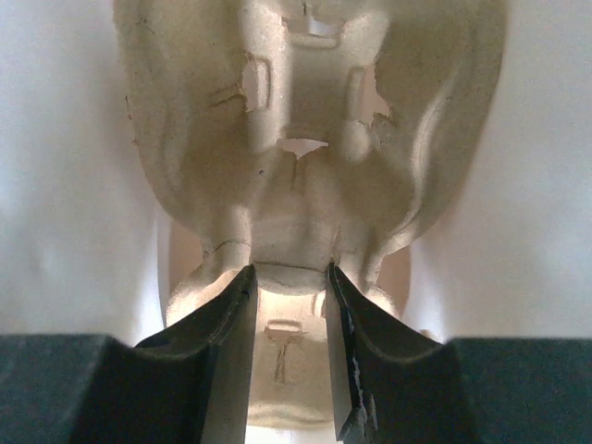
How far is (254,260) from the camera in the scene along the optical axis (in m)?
0.139

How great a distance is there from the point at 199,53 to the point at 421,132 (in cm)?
7.3

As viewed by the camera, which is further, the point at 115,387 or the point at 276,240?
the point at 276,240

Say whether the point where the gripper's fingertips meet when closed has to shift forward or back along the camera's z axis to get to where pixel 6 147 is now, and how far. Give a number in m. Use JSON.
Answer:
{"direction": "forward", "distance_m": 0.066}

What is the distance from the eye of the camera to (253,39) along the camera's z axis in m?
0.117

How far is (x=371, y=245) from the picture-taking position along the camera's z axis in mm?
138

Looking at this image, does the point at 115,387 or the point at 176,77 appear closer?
the point at 115,387

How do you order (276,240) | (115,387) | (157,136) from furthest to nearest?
1. (276,240)
2. (157,136)
3. (115,387)

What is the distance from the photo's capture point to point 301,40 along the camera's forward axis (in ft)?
0.388

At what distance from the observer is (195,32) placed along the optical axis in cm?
10.7

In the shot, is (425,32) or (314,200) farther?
(314,200)

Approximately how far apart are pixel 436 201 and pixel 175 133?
0.091 meters

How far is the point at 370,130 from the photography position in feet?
0.443

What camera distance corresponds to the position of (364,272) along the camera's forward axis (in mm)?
140

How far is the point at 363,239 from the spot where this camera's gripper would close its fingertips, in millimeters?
32

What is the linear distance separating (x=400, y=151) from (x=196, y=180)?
0.072 m

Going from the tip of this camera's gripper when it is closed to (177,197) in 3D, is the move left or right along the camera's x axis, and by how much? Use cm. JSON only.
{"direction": "left", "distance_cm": 4.1}

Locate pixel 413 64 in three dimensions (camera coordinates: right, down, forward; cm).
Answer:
(3.6, -4.9, 11.0)

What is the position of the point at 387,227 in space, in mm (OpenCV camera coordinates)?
(33, 0, 134)

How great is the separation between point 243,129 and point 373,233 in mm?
62

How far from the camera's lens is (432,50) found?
0.104 meters

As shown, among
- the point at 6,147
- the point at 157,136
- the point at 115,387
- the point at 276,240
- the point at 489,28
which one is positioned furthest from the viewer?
the point at 6,147

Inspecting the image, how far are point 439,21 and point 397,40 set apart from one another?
0.014 m

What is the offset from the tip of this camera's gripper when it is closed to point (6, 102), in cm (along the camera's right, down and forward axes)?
(-16.9, -9.2, 6.2)

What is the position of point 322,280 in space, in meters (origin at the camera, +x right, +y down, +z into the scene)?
(0.010, 0.021, 0.141)

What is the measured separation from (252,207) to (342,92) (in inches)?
2.10

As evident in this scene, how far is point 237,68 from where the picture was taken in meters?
0.122
